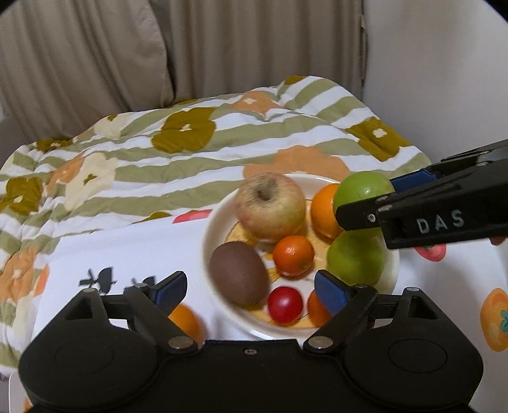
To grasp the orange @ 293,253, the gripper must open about 0.04m.
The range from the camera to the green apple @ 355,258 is 0.18m.
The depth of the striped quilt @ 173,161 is 0.71m.
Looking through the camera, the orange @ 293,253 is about 0.21m away.
